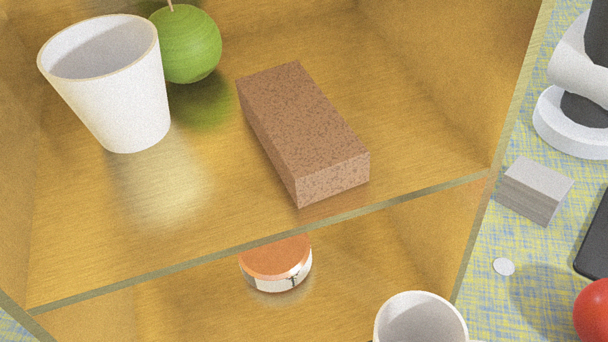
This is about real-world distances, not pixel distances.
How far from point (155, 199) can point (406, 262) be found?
0.324 m

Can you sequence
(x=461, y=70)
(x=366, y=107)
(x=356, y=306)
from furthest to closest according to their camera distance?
(x=356, y=306)
(x=366, y=107)
(x=461, y=70)

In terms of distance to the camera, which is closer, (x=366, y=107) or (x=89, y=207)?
(x=89, y=207)

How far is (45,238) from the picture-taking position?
13.26 inches

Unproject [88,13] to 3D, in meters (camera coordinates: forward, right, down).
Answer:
(0.435, -0.193, -0.141)

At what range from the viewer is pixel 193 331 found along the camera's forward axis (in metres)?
0.529

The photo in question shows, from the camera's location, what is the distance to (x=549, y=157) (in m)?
0.672

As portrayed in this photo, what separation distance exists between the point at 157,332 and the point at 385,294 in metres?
0.255

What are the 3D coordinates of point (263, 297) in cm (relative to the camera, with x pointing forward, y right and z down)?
(55.1, -4.6, 14.4)

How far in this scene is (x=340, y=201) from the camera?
34.0 cm

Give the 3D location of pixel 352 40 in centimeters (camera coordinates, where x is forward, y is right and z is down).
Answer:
(47.3, 4.7, -12.7)

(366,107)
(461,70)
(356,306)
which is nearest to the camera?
(461,70)

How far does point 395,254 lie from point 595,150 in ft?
1.035

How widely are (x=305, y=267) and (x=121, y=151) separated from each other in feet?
0.825

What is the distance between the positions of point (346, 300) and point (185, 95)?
282 mm

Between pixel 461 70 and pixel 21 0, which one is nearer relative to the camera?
pixel 461 70

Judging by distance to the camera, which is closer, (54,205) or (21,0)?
(54,205)

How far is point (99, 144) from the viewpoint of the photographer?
398 millimetres

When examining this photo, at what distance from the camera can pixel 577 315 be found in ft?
1.557

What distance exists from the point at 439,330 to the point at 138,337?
0.318 m

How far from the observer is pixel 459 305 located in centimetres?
53.7

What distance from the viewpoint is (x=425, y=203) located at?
48.7 cm

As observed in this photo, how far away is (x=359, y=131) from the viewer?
15.18 inches
